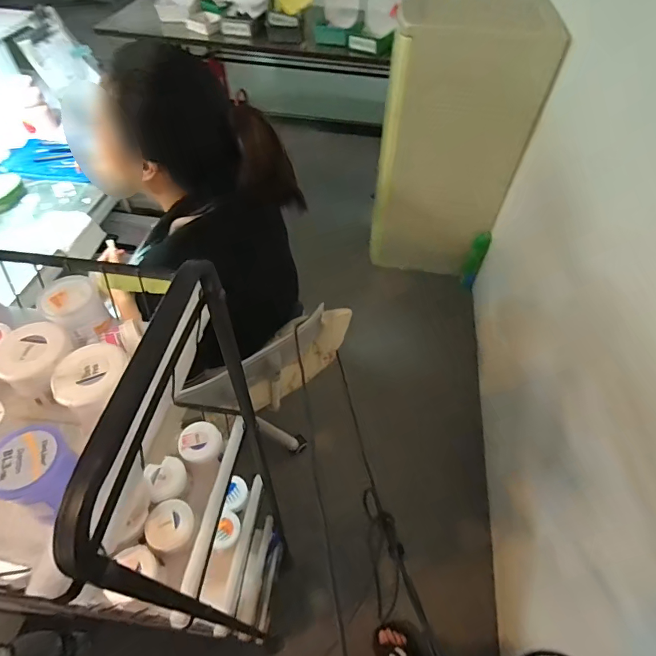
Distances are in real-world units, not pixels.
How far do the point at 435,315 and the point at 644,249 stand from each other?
1113 mm

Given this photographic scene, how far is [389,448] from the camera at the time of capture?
4.919 ft

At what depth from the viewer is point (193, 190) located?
673mm

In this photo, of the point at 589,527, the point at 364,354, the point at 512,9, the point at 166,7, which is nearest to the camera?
the point at 589,527

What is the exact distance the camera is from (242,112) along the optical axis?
0.583 metres

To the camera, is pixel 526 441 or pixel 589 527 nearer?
pixel 589 527

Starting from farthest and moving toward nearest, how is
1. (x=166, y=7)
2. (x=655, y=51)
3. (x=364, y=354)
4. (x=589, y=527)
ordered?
(x=166, y=7), (x=364, y=354), (x=589, y=527), (x=655, y=51)

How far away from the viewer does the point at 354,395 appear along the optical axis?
5.156ft

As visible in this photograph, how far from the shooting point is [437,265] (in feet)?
6.007

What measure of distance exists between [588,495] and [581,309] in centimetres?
40.8

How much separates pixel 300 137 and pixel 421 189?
981 millimetres

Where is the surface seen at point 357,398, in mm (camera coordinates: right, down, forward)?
(112, 264, 1566)

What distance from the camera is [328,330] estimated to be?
0.963 metres

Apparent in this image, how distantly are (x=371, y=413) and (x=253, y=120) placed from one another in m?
1.180

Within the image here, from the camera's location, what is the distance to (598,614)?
714 millimetres

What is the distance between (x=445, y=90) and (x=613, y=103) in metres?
0.612

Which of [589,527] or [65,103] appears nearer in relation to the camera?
[589,527]

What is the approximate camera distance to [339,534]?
1.331 meters

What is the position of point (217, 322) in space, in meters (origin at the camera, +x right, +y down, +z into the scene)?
(-0.097, -0.005, 0.361)

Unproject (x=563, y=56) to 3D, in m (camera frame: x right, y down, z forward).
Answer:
(0.642, -0.739, 1.104)

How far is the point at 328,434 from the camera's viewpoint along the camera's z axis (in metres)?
1.414

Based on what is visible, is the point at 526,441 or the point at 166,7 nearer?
the point at 526,441

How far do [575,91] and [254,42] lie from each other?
1444 mm
